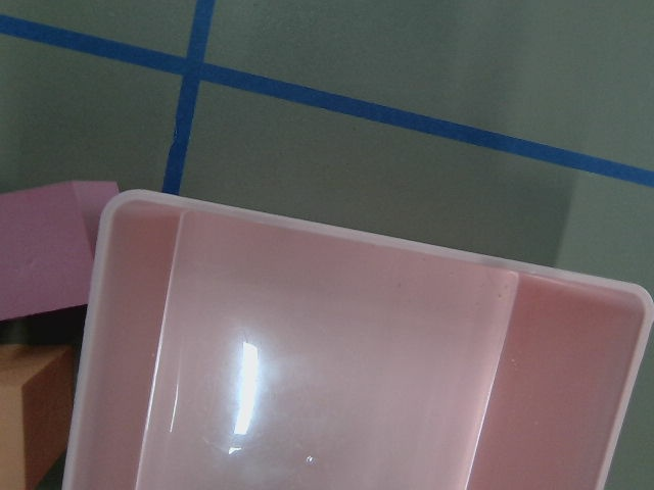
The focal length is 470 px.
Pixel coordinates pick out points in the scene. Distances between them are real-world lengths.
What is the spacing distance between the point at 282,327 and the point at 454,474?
0.155m

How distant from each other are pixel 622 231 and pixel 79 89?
35.3 centimetres

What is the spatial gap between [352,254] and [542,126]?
0.147 meters

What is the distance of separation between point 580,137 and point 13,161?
348 millimetres

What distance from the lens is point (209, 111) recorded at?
11.01 inches

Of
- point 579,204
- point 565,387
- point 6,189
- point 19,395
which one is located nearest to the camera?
point 19,395

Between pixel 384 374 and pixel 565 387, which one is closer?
pixel 565 387

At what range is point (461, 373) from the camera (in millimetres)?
309

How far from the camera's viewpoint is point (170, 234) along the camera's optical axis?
0.875 feet

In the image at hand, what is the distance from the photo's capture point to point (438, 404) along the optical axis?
311 mm

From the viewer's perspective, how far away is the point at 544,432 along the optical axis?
26.2 cm

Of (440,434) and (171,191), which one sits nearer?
(171,191)

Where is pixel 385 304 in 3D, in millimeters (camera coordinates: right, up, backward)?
(37, -39, -299)

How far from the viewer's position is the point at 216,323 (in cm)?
29.0

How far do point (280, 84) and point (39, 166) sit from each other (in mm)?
149

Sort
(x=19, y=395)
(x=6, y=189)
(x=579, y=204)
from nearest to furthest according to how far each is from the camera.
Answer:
(x=19, y=395) < (x=6, y=189) < (x=579, y=204)

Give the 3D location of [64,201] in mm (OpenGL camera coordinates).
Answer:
(-125, 20, -225)

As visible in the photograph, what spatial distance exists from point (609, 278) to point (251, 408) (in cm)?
25.4

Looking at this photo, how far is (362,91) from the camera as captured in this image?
287 millimetres

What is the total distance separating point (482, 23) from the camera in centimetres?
28.8

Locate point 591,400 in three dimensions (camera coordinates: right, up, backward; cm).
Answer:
(13.2, -7.9, -23.6)

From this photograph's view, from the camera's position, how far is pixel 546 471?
0.256 m

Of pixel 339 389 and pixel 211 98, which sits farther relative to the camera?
pixel 339 389
